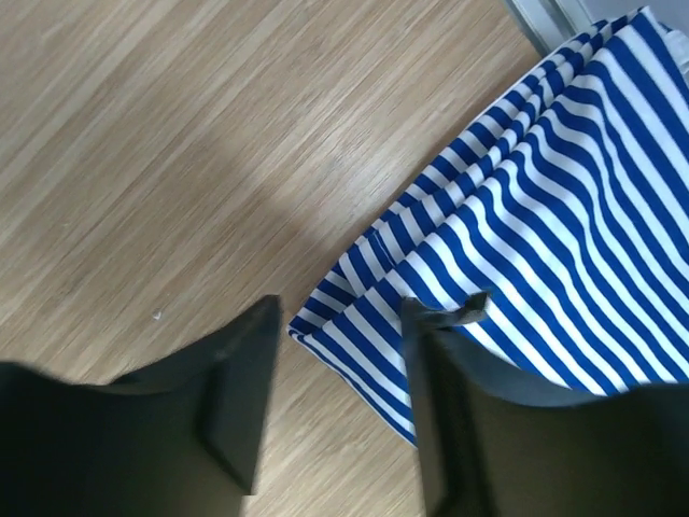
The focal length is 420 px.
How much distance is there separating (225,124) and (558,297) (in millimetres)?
148

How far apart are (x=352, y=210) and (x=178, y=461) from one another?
0.410ft

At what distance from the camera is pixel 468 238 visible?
0.160 meters

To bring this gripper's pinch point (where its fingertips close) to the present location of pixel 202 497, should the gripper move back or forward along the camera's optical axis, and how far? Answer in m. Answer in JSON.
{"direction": "back", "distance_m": 0.072}

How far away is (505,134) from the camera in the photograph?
0.530 feet

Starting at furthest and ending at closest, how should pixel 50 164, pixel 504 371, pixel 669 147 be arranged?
pixel 669 147, pixel 50 164, pixel 504 371

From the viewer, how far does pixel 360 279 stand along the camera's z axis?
16.7cm

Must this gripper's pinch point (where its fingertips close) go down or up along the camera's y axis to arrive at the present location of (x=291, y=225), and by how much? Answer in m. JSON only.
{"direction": "up", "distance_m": 0.031}

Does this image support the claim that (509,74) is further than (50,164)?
Yes

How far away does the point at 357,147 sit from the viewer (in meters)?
0.168

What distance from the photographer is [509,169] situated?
0.522 ft

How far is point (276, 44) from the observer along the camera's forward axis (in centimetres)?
15.3

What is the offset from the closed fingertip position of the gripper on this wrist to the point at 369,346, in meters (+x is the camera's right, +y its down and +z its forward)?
(0.012, 0.016, 0.013)

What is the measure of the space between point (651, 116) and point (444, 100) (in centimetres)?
8.3

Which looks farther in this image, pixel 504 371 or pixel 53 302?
pixel 53 302

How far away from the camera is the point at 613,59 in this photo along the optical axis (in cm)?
15.8

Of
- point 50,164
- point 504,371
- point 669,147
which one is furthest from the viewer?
point 669,147

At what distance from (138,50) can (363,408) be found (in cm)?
17.2

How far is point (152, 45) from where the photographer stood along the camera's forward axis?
0.475 ft

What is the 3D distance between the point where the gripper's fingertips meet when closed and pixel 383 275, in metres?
0.025

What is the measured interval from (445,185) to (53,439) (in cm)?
14.8

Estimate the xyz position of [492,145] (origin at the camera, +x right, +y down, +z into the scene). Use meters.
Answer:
(0.058, -0.044, 0.167)

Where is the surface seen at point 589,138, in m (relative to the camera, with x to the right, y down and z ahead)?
(0.092, -0.045, 0.159)

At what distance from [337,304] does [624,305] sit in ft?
0.428

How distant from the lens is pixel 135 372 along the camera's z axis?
0.081 metres

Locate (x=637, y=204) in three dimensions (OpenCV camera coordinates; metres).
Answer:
(0.125, -0.023, 0.179)
